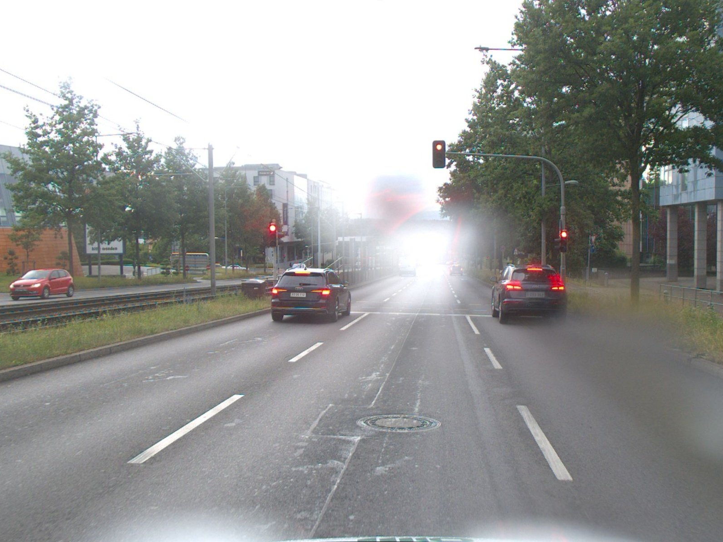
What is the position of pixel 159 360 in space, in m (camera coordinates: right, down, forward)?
(-3.17, 1.34, 11.51)

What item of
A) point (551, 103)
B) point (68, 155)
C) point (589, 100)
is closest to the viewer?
point (589, 100)

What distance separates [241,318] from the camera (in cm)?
2016

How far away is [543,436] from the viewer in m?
6.75

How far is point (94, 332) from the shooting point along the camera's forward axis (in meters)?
14.7

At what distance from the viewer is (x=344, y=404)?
8.19 metres

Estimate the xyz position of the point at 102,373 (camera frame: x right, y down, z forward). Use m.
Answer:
(-3.55, 1.34, 10.11)

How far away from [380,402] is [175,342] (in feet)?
23.4

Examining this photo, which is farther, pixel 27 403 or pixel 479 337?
pixel 479 337

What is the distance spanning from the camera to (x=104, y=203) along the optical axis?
167ft

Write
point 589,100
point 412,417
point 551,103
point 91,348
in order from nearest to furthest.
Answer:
point 412,417 < point 91,348 < point 589,100 < point 551,103

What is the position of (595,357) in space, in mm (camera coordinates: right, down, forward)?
(4130, 1463, 12790)

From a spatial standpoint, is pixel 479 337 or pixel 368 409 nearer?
pixel 368 409

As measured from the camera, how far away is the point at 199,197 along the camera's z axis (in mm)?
73276

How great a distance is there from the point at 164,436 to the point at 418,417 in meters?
2.60

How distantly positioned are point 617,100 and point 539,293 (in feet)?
19.0

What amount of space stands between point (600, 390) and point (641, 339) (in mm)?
6313

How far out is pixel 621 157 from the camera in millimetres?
21246

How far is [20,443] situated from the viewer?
6.16 metres

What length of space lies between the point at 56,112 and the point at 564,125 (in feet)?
142

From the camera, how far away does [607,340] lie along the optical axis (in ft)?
52.8

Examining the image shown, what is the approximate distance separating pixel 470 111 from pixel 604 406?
106 ft

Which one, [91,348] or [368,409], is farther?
[91,348]
